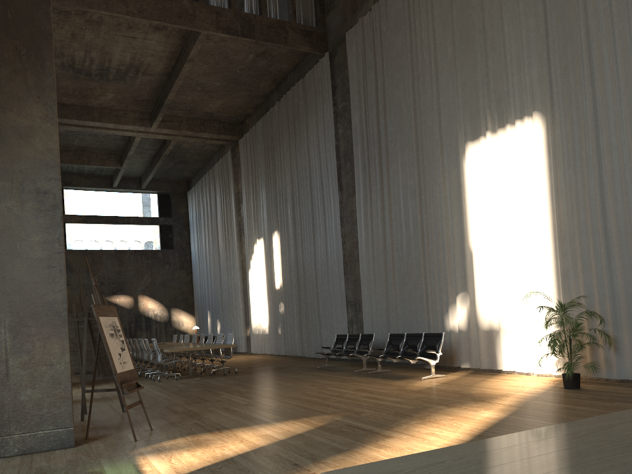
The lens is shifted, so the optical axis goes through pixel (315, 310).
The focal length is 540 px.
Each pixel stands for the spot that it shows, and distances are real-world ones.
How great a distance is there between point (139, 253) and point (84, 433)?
23877 millimetres

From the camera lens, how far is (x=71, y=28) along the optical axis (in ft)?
47.3

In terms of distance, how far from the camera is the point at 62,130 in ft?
70.5

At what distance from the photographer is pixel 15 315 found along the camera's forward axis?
18.6ft

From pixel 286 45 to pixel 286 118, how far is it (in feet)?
9.91

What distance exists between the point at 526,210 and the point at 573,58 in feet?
7.86

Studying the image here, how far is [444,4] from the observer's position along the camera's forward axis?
35.6ft

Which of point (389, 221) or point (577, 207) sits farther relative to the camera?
point (389, 221)

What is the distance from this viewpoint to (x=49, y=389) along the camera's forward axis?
577cm

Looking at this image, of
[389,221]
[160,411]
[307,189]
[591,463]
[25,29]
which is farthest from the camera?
[307,189]

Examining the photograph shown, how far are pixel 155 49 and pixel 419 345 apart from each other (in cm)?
1175

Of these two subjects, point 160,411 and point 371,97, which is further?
point 371,97

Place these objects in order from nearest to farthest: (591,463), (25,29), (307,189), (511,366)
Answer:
(591,463) < (25,29) < (511,366) < (307,189)

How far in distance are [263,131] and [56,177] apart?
14.6 meters

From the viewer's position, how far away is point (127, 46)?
15.5m

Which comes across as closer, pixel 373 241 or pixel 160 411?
pixel 160 411

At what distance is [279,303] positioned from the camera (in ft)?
62.3

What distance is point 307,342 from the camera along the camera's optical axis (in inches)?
674

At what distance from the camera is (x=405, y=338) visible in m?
11.3

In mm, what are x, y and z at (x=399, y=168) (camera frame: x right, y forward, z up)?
(1906, 12455, 3264)

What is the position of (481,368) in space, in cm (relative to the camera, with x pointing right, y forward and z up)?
(315, 1032, -110)

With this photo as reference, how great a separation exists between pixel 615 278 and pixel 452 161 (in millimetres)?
4166

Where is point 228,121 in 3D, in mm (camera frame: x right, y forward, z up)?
(-3502, 21600, 7529)
